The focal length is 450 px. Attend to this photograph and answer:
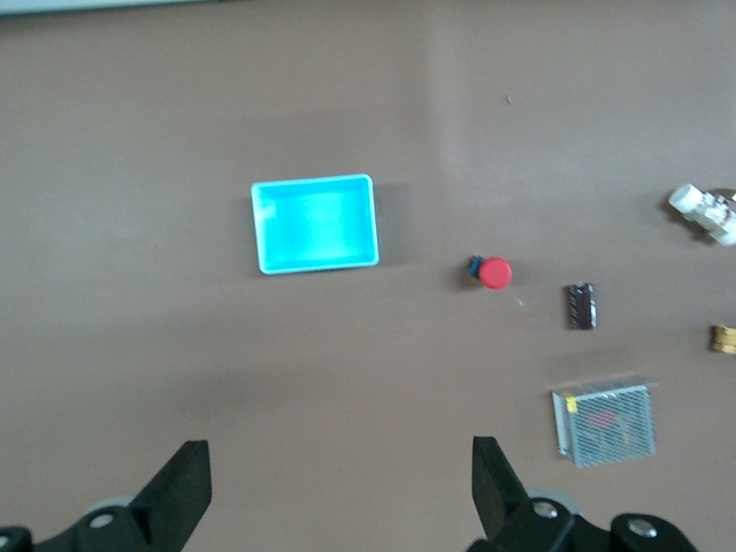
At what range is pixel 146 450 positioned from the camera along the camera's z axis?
63.5cm

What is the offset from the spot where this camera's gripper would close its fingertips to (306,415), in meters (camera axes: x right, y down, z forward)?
(-0.082, 0.129, 0.467)

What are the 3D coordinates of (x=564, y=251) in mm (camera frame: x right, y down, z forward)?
(265, -41, 611)

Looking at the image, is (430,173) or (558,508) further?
(430,173)

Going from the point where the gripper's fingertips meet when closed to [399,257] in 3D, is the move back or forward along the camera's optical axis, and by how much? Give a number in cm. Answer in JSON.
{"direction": "forward", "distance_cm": 44.7}

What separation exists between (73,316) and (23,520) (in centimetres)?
31.1

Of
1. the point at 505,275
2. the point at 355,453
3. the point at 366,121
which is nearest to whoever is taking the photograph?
the point at 505,275

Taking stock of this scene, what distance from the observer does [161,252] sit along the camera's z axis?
60.9 centimetres

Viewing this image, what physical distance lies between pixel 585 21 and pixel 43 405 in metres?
0.914

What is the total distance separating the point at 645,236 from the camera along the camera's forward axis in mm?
610

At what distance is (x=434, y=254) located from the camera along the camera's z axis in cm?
61.1

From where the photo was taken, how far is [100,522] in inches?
4.02

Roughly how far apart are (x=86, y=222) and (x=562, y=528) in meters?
0.680

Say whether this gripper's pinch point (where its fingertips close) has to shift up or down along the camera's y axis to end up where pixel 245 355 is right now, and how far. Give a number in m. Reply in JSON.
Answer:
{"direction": "down", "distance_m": 0.043}

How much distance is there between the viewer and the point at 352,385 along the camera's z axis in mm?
627

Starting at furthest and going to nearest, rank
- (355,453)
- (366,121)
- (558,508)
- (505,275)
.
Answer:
1. (355,453)
2. (366,121)
3. (505,275)
4. (558,508)

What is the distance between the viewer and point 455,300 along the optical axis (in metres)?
0.617

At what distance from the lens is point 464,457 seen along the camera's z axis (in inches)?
25.11

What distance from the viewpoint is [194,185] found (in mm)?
601

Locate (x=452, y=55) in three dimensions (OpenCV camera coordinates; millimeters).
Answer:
(107, -298, 586)

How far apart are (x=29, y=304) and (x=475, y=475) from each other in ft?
2.281

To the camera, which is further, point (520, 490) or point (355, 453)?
point (355, 453)

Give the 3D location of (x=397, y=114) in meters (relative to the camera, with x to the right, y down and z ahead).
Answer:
(0.034, -0.222, 0.594)

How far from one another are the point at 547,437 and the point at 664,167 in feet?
1.337

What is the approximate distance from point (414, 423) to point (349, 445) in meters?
0.099

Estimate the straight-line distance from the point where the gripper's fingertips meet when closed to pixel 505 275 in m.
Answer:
0.416

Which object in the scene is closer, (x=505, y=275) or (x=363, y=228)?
(x=505, y=275)
